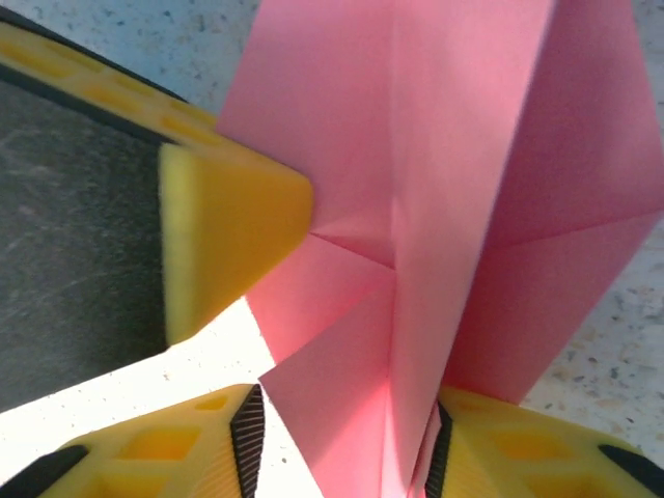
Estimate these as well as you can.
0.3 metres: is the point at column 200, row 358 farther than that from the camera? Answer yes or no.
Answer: No
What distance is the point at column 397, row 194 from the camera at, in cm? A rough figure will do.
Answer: 9
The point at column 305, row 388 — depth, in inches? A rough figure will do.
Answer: 4
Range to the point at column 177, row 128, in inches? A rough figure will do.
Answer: 3
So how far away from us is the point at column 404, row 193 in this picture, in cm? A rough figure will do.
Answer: 9
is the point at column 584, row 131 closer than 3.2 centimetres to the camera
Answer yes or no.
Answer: No
